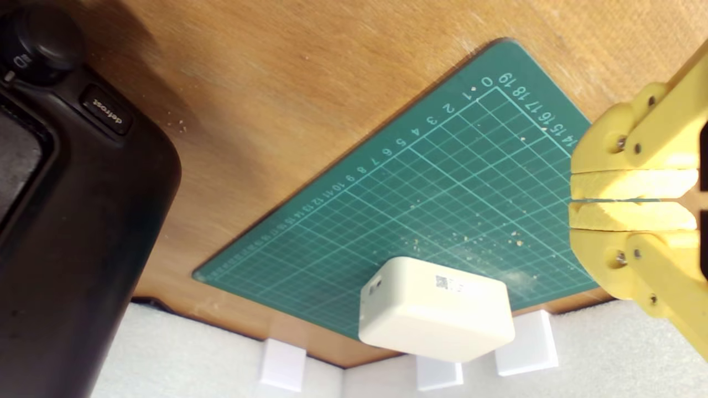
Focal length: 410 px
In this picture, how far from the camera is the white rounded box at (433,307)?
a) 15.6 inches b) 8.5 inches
a) 15.6 inches

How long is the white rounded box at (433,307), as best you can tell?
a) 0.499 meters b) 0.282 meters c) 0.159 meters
c) 0.159 meters

